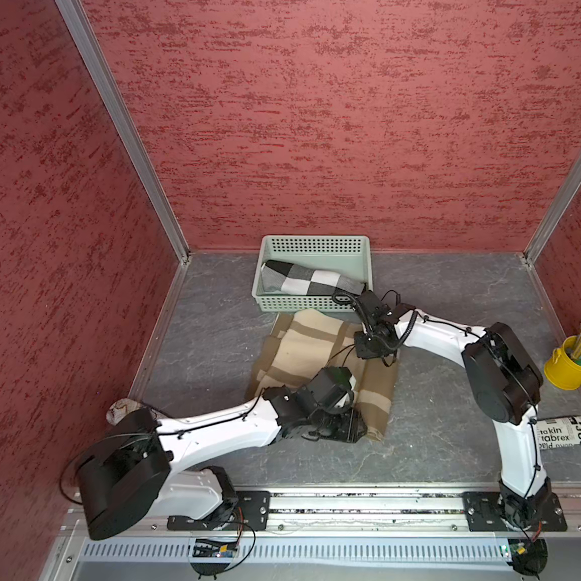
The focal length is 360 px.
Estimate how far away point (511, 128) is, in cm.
93.0
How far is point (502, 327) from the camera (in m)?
0.574
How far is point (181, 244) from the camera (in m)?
1.225
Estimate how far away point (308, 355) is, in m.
0.975
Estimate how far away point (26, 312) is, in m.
0.649
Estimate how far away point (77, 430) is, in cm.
77.7
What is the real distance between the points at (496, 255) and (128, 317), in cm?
113.6
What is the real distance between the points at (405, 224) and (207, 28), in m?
0.726
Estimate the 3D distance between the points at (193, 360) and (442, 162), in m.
0.864
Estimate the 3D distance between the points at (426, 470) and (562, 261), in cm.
75.3
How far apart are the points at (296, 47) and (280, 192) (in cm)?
38.6
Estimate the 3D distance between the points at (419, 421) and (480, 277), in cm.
53.0
